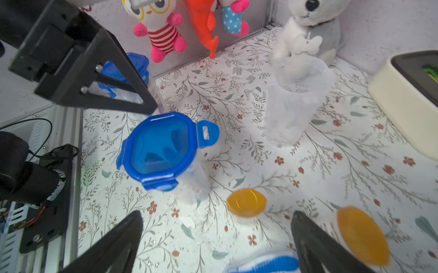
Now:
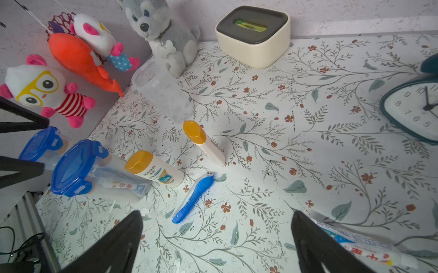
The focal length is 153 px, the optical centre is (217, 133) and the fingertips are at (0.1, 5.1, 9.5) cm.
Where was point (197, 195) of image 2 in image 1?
[269, 268]
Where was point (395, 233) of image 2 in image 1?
out of view
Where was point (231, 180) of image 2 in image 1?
out of view
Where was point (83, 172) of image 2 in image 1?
[176, 169]
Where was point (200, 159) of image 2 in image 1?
[285, 216]
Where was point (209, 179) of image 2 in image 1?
[294, 261]
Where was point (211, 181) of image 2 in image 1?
[295, 266]
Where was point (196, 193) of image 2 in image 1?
[269, 265]
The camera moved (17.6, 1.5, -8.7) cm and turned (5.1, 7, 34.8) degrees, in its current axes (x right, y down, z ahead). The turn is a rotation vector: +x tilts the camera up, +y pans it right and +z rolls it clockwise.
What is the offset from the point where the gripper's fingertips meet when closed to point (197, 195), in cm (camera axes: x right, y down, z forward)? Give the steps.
Match in image 1: (269, 268)
Lens distortion: small
Without the rotation = (269, 268) rotated by (-5.1, -7, -34.8) degrees = (324, 233)
Shift in x = 324 - 197 = 127 px
Pixels from centre = 324 - 217 = 107 px
Depth = (focal length · move right - pixels from centre · move ahead) / shift = (153 · 17.6 - 107 · (-8.7)) / 127 = (2692.8 - (-930.9)) / 127 = 3623.7 / 127 = 28.5 cm
Right of the camera ≈ -3.6 cm
Down from the camera ≈ 10.8 cm
Offset = (right, down, depth) - fingertips = (-3.6, 10.8, 28.5) - (0.1, 5.1, 9.5) = (-3.7, 5.7, 19.0) cm
Between the fingers? no
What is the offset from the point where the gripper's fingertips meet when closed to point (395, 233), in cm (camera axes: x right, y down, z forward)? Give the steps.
Match in image 1: out of view, so can't triangulate
Estimated depth ≈ 19.0 cm
Right of the camera ≈ 22.2 cm
Down from the camera ≈ 11.7 cm
Offset = (right, down, depth) - fingertips = (22.2, 11.7, 19.0) - (0.1, 5.1, 9.5) = (22.1, 6.6, 9.5) cm
Between the fingers? no
